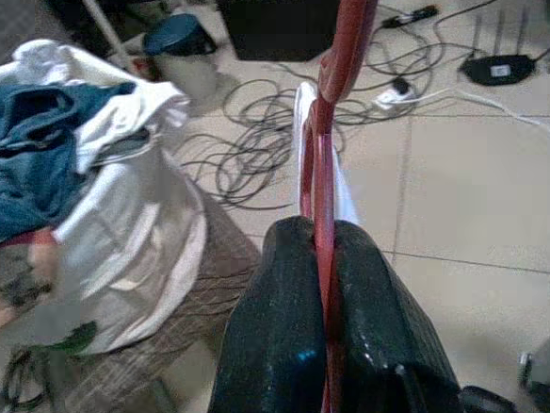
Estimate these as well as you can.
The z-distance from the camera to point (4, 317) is thirty-nine centimetres.
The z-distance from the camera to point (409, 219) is one hundred eight centimetres.
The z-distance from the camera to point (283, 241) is eight centimetres.
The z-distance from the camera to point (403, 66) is one hundred forty-seven centimetres.
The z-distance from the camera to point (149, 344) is sixty centimetres.
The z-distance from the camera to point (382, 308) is six centimetres.
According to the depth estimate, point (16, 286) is thirty-nine centimetres from the camera.
